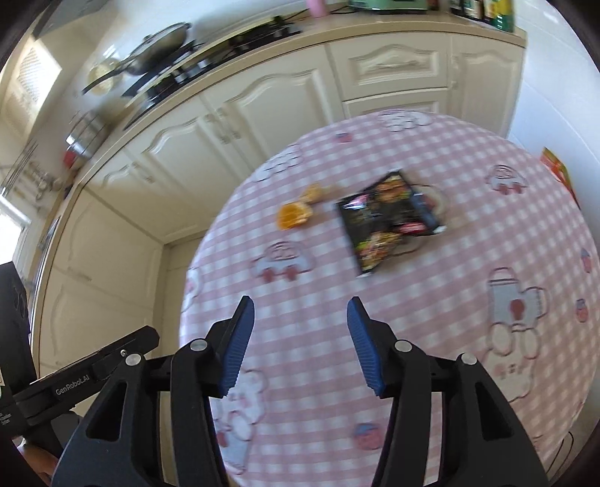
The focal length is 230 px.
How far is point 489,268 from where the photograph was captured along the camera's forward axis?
6.70 inches

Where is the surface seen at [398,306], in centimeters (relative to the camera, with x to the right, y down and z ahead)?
(8.9, 5.7, 19.0)

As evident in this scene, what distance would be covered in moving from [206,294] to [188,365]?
0.21 m

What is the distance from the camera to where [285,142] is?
2.572ft

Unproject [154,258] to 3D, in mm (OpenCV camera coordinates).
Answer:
(-879, 90, 1204)

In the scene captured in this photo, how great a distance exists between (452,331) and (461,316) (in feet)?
0.06

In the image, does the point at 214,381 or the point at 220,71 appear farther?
the point at 220,71

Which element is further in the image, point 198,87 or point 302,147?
point 198,87

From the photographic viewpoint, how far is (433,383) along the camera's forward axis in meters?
0.06

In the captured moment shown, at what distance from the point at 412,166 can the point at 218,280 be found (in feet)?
0.90

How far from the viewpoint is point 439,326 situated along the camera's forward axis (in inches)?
6.63

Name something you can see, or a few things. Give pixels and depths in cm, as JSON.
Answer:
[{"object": "table", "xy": [431, 318], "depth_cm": 17.4}, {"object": "cabinets", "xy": [263, 124], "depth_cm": 70.3}, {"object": "black wrapper", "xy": [386, 221], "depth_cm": 21.1}]

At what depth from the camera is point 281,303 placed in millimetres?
228

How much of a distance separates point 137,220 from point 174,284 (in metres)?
0.44

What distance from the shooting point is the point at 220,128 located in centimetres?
69.2

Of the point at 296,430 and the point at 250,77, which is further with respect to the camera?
the point at 250,77

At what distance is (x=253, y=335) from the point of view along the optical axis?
8.69 inches

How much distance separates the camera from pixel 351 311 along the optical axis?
0.11 m
